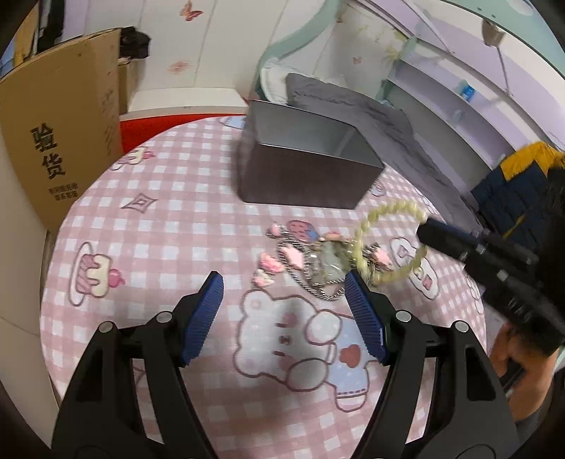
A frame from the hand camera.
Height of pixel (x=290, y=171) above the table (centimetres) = 4.5
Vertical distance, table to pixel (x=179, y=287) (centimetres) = 0.0
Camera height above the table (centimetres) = 15.2
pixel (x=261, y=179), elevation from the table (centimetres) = 3.0
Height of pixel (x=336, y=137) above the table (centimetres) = 4.4
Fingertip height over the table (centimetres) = 3.6
